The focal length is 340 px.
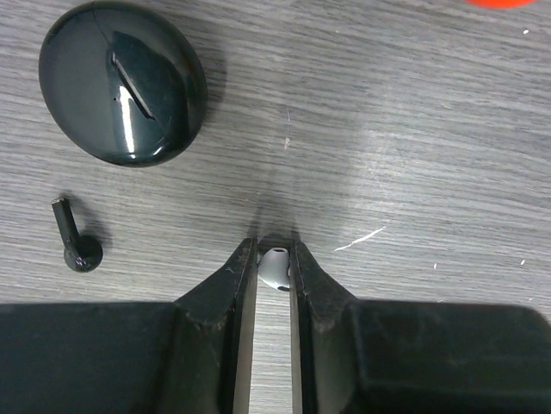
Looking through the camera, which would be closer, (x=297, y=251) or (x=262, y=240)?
(x=297, y=251)

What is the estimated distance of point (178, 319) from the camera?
38 millimetres

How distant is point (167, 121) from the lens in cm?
10.3

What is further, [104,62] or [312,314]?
[104,62]

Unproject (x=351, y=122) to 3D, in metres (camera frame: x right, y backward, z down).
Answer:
(0.028, -0.124, -0.031)

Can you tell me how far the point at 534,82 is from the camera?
11.9 centimetres

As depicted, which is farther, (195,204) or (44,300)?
(44,300)

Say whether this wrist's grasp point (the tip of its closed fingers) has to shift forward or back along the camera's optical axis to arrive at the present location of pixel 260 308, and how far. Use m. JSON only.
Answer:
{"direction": "forward", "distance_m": 0.020}

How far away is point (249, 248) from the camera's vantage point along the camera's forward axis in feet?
0.423

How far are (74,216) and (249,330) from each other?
0.307 feet

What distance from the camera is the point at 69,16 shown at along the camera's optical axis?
0.090m

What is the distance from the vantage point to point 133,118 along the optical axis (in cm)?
10.1

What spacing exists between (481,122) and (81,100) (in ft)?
0.449

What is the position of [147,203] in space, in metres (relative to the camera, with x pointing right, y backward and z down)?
(-0.052, -0.138, -0.002)

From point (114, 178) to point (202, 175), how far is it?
0.115 ft

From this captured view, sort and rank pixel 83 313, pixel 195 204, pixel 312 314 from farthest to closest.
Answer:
1. pixel 195 204
2. pixel 312 314
3. pixel 83 313

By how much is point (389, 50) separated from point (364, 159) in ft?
0.129

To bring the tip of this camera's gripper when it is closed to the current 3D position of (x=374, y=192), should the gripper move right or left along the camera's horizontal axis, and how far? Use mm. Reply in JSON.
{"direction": "right", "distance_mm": 43}

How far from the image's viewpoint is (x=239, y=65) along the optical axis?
0.113 metres

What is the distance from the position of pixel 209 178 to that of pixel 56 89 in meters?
0.057

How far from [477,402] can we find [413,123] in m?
0.112

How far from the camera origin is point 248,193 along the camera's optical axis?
13.7cm

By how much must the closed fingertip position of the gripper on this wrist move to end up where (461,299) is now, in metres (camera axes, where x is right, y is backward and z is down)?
(0.097, -0.021, 0.030)

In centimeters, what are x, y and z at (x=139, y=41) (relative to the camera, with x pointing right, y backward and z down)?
(-3.7, -9.2, -4.6)

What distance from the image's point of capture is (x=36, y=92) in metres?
0.115

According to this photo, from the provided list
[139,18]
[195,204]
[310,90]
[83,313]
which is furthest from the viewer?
[195,204]

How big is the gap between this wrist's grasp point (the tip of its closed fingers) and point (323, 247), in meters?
0.024
